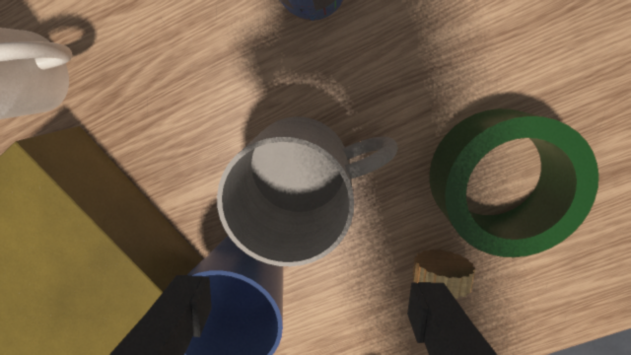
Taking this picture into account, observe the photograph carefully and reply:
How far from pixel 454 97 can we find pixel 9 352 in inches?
16.17

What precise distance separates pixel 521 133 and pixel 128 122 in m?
0.30

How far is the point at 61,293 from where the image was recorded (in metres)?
0.29

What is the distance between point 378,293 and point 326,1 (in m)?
0.25

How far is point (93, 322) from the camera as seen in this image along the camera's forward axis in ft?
0.96

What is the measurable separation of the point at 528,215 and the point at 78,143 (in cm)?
36.7

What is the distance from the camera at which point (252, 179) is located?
0.32 metres

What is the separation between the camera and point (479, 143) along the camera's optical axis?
26.2 centimetres

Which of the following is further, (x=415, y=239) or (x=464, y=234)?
(x=415, y=239)

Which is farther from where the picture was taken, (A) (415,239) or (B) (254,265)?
(A) (415,239)

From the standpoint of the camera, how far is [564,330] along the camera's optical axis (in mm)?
355

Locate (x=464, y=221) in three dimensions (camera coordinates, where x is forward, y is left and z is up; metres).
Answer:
(0.278, -0.110, -0.032)

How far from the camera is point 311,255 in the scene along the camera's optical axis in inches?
9.70

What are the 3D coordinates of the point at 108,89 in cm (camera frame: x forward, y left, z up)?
(31.1, 16.9, 7.2)

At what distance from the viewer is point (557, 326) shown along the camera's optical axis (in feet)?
1.16

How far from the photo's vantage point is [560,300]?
346 mm

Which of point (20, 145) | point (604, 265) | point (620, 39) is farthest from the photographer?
point (604, 265)
